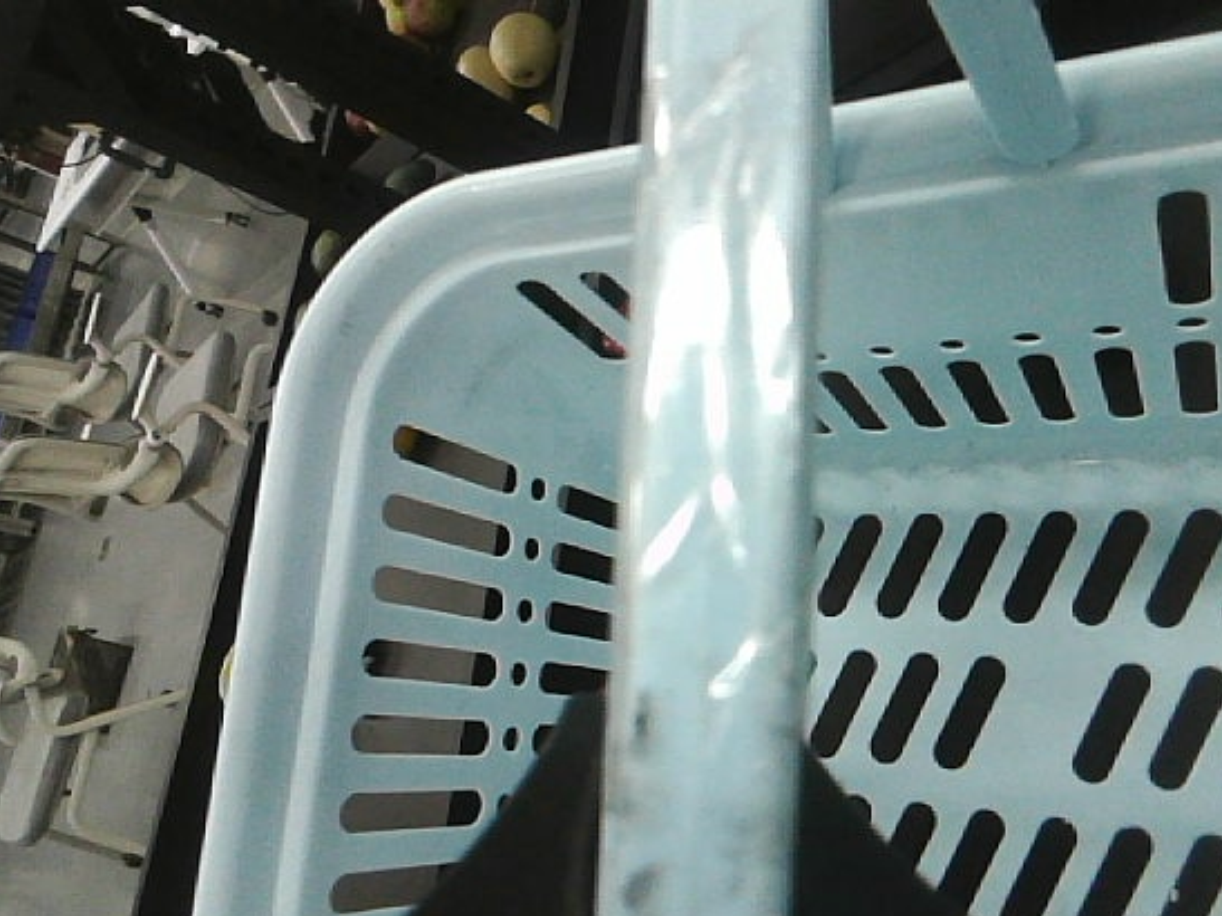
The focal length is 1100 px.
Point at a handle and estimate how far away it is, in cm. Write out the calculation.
Position in the image: (720, 447)
Edge pixels: (621, 530), (808, 541)
Size in the image = √((808 - 621)² + (541 - 530)²) = 187 px
Real size ≈ 1.4 cm
Distance = focal length · real size / size in the image = 1100 · 1.4 / 187 = 8.2 cm
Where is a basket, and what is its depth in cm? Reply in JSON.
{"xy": [342, 403], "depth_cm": 23.8}
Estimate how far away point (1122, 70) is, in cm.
16.6
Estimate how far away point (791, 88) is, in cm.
8.6
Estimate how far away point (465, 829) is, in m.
0.27
